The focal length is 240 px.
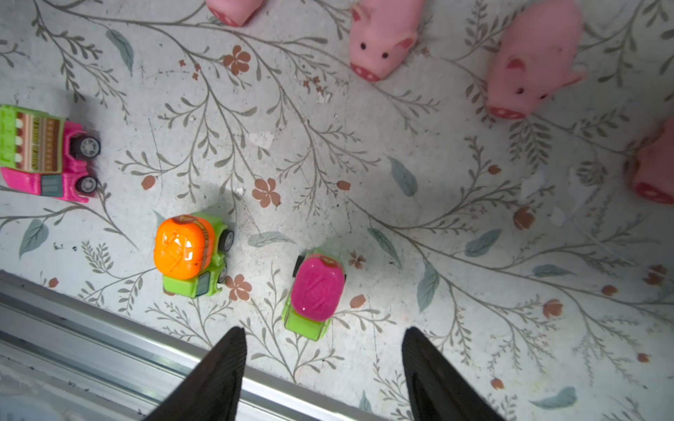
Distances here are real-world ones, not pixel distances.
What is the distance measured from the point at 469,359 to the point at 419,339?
0.106 m

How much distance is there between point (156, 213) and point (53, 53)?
11.1 cm

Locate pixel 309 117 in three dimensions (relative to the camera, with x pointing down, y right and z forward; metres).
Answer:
(-0.049, -0.009, 0.140)

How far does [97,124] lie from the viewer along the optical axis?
15.1cm

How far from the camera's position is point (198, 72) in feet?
0.463

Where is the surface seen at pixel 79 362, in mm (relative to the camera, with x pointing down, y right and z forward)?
(112, -186, 178)

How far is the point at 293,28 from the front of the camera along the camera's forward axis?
134 mm

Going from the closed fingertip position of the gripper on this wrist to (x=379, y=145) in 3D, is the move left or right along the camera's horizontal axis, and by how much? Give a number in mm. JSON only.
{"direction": "right", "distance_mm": 33}

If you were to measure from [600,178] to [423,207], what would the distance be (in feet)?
0.317

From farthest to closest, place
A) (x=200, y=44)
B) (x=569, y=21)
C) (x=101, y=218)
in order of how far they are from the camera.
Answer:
1. (x=101, y=218)
2. (x=200, y=44)
3. (x=569, y=21)

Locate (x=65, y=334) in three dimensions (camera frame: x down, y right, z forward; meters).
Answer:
(0.091, -0.194, 0.176)

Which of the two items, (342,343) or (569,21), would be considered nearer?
(569,21)

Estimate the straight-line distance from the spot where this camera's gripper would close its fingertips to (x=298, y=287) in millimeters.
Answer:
31

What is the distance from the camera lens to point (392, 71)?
0.133 m

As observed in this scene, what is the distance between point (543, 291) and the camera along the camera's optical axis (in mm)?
143

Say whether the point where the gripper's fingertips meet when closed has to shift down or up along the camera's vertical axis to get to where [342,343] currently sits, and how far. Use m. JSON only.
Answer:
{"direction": "down", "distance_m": 0.036}

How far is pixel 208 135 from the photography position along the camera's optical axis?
14.6 cm

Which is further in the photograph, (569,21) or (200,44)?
(200,44)

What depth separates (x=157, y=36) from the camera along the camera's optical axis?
14.0cm

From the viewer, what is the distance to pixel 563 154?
13.2 centimetres

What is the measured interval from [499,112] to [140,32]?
0.208m

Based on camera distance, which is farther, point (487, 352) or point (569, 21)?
point (487, 352)

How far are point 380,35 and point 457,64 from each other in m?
0.052

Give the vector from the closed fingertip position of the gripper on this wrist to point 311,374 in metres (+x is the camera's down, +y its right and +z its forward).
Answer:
(0.059, -0.008, 0.069)

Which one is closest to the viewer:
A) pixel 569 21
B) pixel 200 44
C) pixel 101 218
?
pixel 569 21

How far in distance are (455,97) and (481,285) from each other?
0.106m

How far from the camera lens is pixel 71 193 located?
14.3cm
